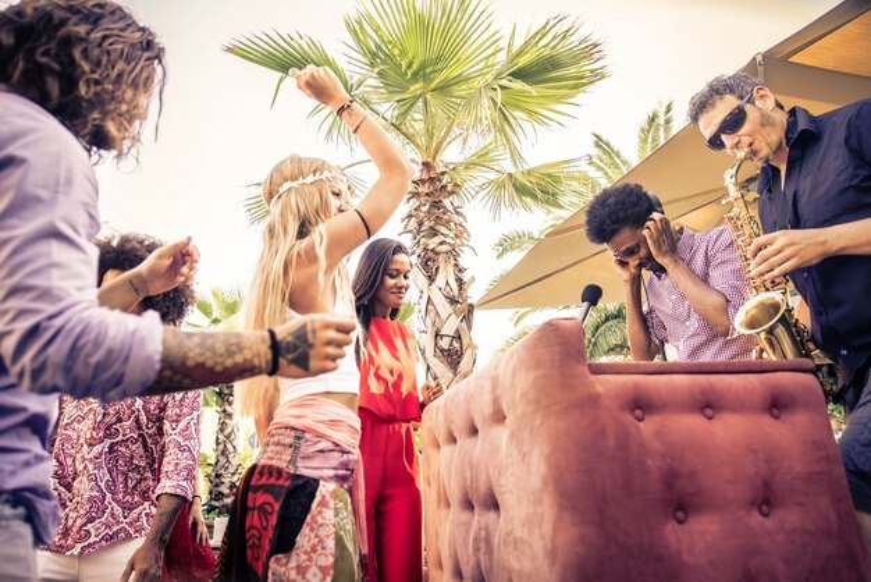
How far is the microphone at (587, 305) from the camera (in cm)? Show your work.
Edges: (600, 286), (580, 322)
Real size across the view: about 17.6 cm
Apparent size = sqrt((600 - 580)^2 + (322 - 286)^2) = 41 px
Focal length: about 590 px
Depth = focal length * real size / apparent size = 590 * 17.6 / 41 = 253.3 cm
